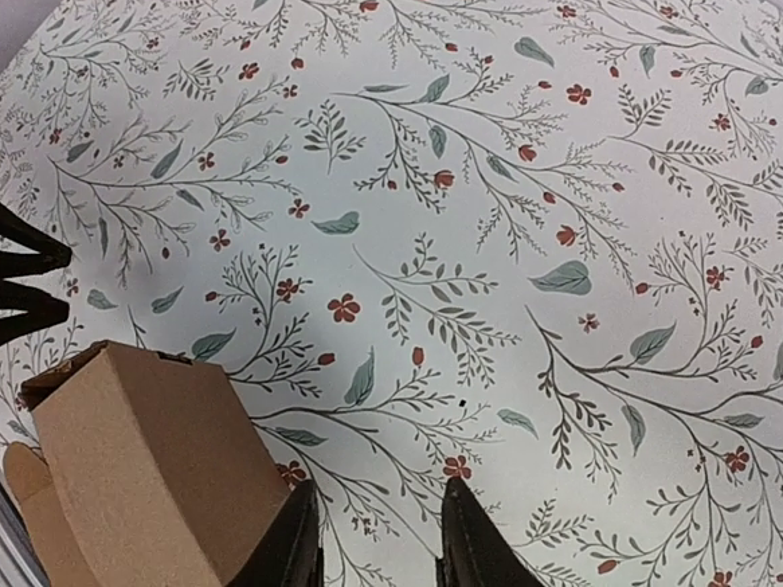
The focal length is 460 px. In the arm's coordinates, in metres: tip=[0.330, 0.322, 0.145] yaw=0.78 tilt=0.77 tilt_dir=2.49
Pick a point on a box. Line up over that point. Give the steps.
Box: pixel (159, 486)
Where the gripper would land: (414, 449)
Gap right in the image ≈ -0.083 m
Gap up in the image ≈ -0.010 m
Image right, in the arm's axes = (cos(yaw), sin(yaw)) = (cos(0.78), sin(0.78)) = (0.711, 0.703)
Image up, in the arm's axes = (-sin(yaw), cos(yaw)) = (-0.703, 0.711)
Move = gap right * image right + gap up * image up = -0.083 * (0.711, 0.703) + (-0.010) * (-0.703, 0.711) = (-0.052, -0.065) m
Target = tip + move = (0.330, 0.322) + (-0.052, -0.065) = (0.278, 0.257) m
Distance to move = sqrt((-0.052)^2 + (-0.065)^2) = 0.083 m
Lined up to begin with (within 0.02 m)? 0.083 >= 0.02, so no
